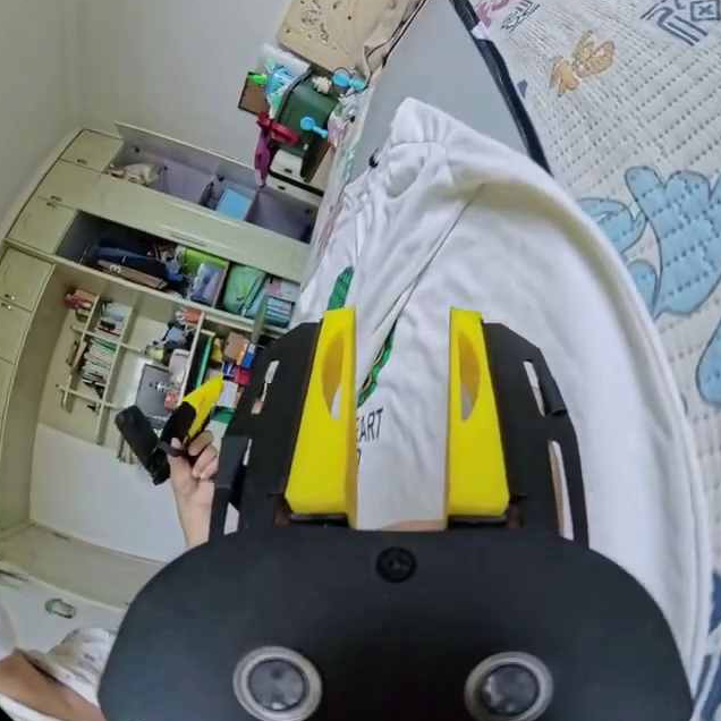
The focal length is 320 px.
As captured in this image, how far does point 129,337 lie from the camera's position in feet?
19.806

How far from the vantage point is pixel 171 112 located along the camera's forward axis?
424.5 cm

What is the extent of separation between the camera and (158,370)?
20.032ft

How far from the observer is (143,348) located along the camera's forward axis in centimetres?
615.4

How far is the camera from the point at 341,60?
131.00 inches

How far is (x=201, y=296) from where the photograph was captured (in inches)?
232.27

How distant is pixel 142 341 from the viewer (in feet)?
20.262

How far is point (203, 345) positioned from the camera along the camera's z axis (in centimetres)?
623.6

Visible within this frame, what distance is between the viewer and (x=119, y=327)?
580.1 centimetres
